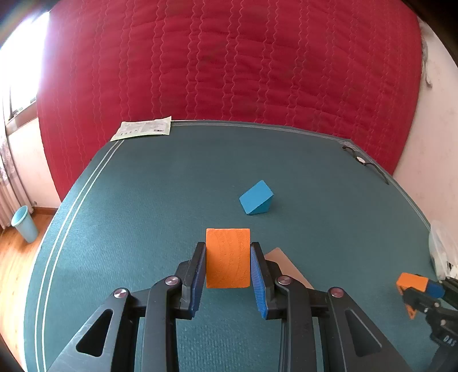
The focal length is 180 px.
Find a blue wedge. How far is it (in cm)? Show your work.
Pixel: (256, 197)
Opposite edges: (244, 210), (271, 190)
Apparent size = √((271 − 244)² + (210 − 190)²) = 34 px
True size ≈ 3.9 cm
Distance = focal length × true size ÷ apparent size = 180 × 3.9 ÷ 34 = 20.6 cm
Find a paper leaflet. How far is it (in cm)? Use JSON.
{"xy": [142, 131], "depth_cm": 35.0}
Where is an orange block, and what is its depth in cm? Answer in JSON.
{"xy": [228, 257], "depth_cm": 11.4}
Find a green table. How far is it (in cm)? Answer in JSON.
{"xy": [149, 206], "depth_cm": 19.8}
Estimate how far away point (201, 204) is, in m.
0.211
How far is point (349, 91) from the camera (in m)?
0.415
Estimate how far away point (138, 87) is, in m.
0.363
